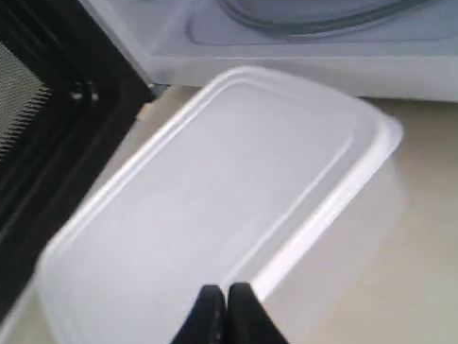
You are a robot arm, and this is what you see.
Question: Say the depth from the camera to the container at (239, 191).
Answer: approximately 23.2 centimeters

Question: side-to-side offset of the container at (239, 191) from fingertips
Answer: 0.9 centimeters to the right

